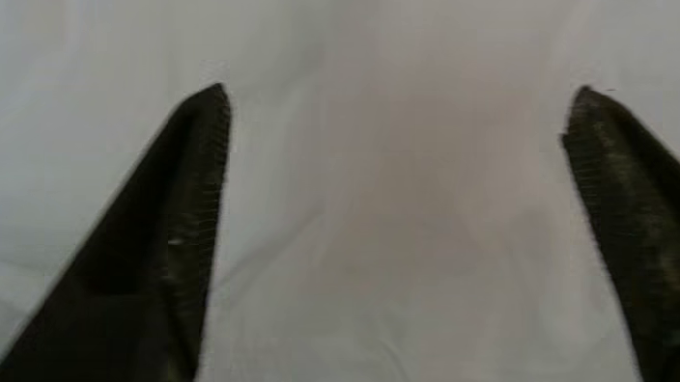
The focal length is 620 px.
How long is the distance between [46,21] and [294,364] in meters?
0.17

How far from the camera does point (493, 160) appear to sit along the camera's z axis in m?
0.24

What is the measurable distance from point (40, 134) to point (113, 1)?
64mm

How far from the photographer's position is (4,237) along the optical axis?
27.7 cm

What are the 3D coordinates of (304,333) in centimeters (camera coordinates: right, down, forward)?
(-1.4, 5.5, 24.9)

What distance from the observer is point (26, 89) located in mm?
260

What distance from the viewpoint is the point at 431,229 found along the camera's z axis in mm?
241

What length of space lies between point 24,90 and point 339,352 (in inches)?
6.67

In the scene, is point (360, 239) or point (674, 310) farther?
point (360, 239)

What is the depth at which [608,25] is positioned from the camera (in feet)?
0.76

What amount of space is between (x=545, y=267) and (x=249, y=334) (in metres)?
0.12

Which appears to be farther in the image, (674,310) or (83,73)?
(83,73)

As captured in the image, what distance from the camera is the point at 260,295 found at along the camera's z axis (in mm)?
258

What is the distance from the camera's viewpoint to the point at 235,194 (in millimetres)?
267

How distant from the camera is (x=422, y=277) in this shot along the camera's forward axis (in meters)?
0.25

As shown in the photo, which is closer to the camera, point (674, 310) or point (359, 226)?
point (674, 310)

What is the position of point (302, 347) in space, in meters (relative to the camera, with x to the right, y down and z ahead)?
(-0.015, 0.061, 0.252)

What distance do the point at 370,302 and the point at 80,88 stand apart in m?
0.15

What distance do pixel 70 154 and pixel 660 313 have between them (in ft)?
0.79

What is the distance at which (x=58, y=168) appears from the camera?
0.873 ft

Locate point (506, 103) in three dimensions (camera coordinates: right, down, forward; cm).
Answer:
(6.3, -3.3, 23.4)
